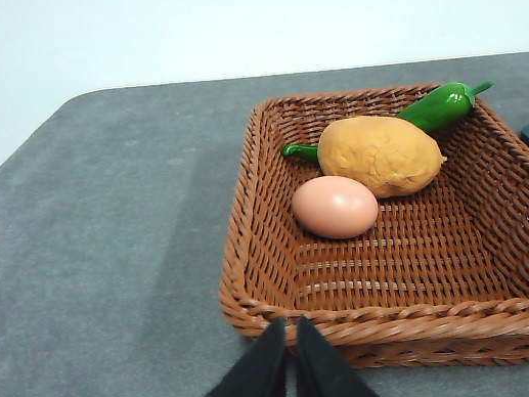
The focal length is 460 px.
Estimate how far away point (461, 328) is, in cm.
19.3
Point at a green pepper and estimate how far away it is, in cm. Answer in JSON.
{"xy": [437, 104], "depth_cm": 38.0}
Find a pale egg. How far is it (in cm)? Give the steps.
Location: (335, 206)
Edge pixels: (292, 207), (378, 207)
Size in the image = 378 − 292 = 86 px
True size ≈ 5.9 cm
Distance = focal length × true size / size in the image = 460 × 5.9 / 86 = 31.6 cm
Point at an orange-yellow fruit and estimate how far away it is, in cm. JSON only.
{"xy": [382, 155], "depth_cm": 33.3}
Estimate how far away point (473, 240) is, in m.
0.320
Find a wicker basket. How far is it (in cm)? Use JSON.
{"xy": [263, 291], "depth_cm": 24.6}
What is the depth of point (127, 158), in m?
0.493
